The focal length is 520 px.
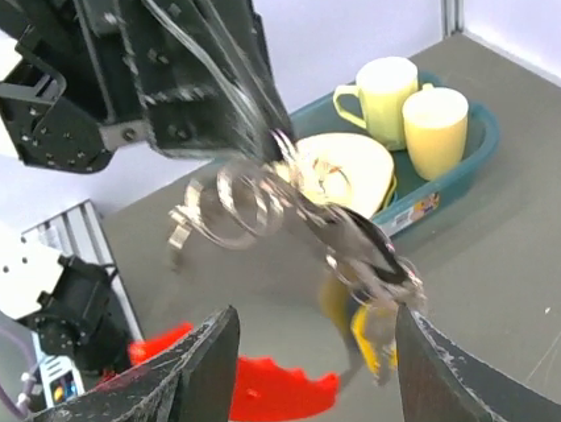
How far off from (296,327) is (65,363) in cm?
29.5

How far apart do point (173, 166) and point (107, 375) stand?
400mm

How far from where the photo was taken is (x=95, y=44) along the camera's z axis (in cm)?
22.3

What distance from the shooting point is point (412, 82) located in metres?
0.681

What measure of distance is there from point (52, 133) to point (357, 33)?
69.9cm

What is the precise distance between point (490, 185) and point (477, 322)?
0.214 metres

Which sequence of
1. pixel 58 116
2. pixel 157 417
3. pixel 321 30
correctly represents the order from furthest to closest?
pixel 321 30
pixel 58 116
pixel 157 417

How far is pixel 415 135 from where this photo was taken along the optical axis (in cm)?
64.8

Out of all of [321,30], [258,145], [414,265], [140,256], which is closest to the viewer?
[258,145]

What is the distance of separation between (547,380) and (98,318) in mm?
468

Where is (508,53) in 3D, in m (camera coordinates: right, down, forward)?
(0.395, -0.273, 0.875)

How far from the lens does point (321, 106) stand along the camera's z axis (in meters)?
0.755

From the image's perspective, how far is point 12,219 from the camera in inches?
33.01

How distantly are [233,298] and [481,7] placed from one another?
67.1 cm

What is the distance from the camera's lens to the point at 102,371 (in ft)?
2.014

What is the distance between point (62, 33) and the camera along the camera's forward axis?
11.28 inches

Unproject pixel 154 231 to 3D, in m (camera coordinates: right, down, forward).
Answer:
(-0.184, 0.031, 0.785)

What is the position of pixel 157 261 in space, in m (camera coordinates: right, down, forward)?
(-0.171, 0.072, 0.739)

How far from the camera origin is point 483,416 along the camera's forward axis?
0.240 feet

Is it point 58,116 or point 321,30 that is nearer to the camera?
point 58,116

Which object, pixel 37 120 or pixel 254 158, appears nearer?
pixel 254 158

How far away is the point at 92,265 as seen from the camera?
1.895 ft

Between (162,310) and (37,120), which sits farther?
(162,310)
